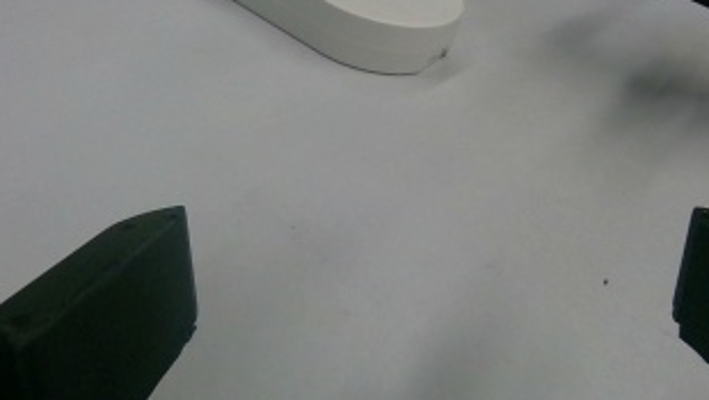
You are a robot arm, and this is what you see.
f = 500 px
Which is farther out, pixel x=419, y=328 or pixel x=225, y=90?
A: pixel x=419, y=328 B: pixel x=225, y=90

B

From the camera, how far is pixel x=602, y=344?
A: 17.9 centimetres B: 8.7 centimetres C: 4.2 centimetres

A

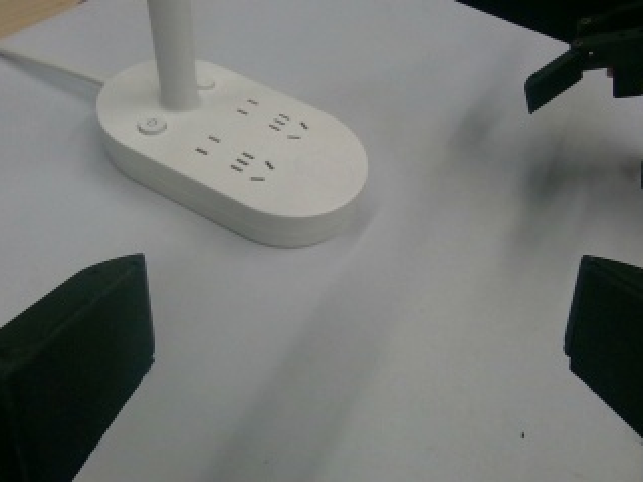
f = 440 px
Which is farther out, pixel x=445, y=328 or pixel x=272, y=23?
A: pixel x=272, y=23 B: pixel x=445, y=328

A

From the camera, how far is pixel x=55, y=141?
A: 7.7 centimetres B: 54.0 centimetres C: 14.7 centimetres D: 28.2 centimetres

D

